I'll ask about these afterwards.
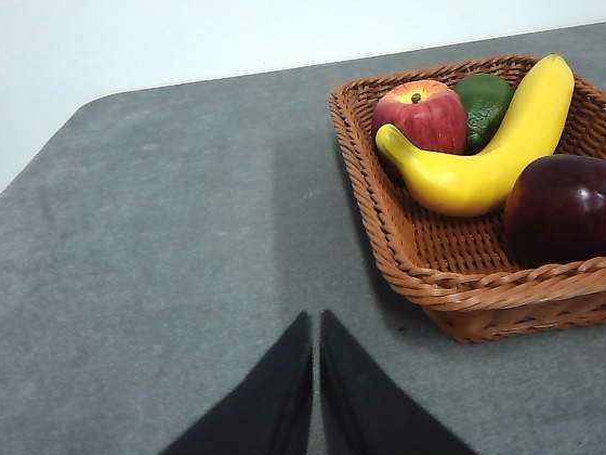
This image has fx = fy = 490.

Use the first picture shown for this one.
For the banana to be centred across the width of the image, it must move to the left.
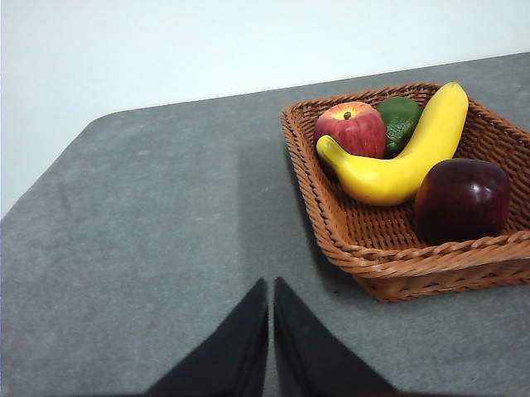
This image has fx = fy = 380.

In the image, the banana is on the right.
